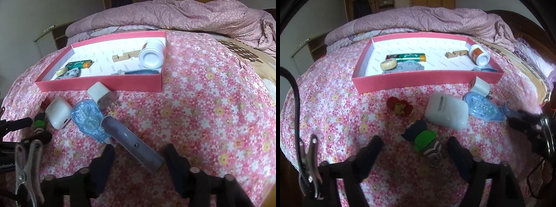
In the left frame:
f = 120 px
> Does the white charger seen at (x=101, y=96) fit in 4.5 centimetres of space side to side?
Yes.
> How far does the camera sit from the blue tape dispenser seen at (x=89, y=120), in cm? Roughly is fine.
15 centimetres from the camera.
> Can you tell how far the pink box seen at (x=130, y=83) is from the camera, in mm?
Looks like 162 millimetres.
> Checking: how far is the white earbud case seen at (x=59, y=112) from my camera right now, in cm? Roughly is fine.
15 centimetres from the camera.
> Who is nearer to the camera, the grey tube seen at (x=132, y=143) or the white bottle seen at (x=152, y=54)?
The grey tube sits closer.
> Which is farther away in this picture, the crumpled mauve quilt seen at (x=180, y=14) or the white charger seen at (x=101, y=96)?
That's the crumpled mauve quilt.
